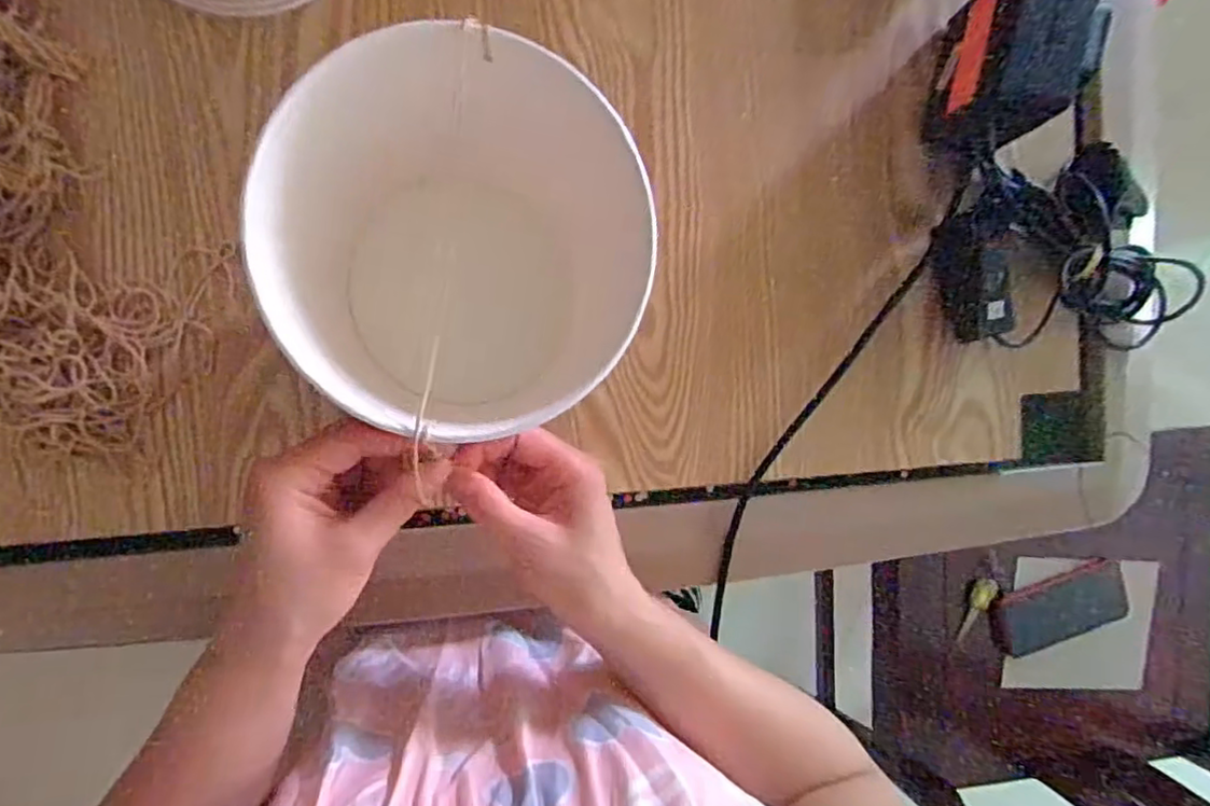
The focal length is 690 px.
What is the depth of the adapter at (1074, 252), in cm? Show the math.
Edges: (930, 272), (1205, 274)
Real size ≈ 17.1 cm
Size in the image = √((1205 - 930)² + (274 - 272)²) = 275 px
Distance from the camera = focal length × real size / size in the image = 690 × 17.1 / 275 = 42.9 cm
